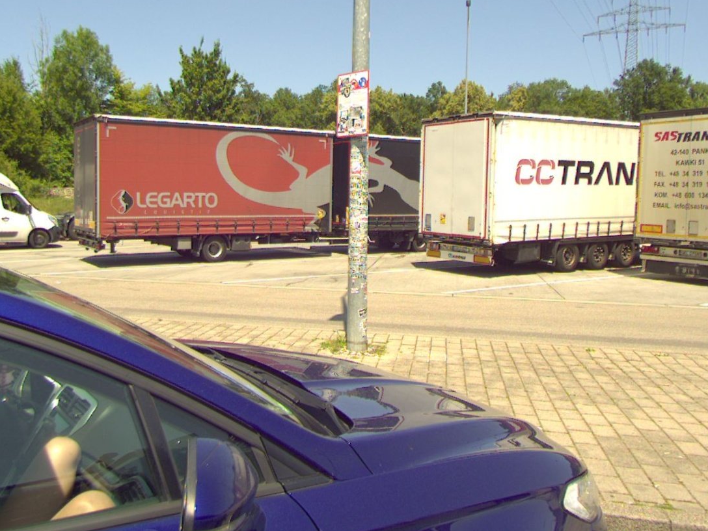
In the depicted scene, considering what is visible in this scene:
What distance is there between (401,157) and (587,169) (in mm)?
6520

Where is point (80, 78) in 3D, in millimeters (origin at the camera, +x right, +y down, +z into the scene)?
(-17124, -11226, 37765)

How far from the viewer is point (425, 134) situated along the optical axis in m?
17.8

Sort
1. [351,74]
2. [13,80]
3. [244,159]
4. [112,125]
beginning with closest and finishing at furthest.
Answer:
1. [351,74]
2. [112,125]
3. [244,159]
4. [13,80]

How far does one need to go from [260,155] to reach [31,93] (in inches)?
1180

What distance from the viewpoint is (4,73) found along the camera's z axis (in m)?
39.7

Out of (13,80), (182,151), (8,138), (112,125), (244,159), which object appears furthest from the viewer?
(13,80)

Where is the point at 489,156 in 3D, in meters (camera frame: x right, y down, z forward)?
(3.28, -2.60, 16.25)

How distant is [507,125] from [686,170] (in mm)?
4198

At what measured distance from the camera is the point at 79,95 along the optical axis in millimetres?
40110

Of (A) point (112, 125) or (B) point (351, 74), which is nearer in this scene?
(B) point (351, 74)

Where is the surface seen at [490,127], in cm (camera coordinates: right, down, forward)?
(331, -329, 1616)

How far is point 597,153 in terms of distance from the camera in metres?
18.8

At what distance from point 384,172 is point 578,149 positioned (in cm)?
659

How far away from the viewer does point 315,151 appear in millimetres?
20630

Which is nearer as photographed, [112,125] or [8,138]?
[112,125]

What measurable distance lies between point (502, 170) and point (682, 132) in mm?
4181

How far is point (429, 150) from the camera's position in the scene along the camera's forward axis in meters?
17.7

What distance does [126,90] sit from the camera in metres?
40.6

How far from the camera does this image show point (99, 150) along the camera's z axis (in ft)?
53.9

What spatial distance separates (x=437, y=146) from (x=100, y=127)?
9102 mm

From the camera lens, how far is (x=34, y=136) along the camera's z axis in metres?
37.3

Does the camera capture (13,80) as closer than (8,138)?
No
